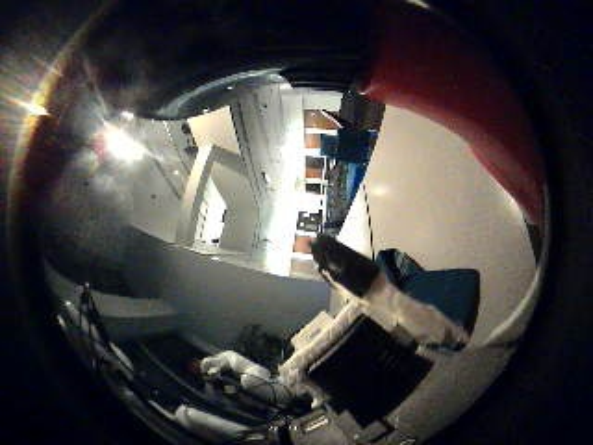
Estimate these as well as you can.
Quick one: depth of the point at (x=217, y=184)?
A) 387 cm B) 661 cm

A

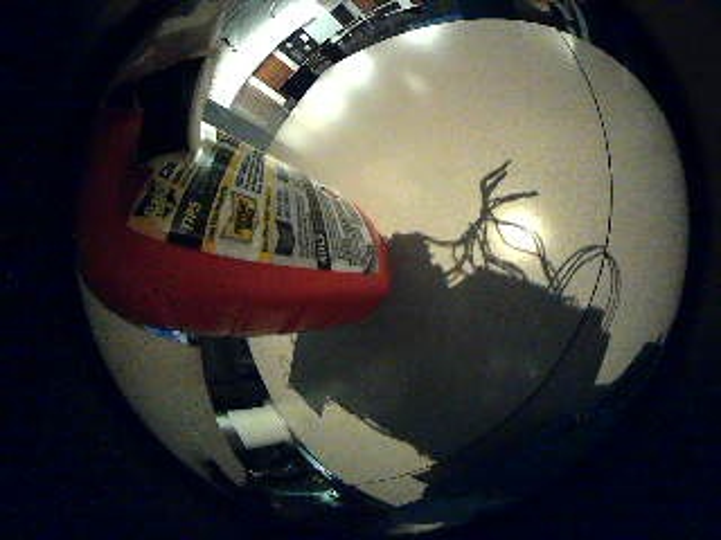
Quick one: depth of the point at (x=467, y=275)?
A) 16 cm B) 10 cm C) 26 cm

B

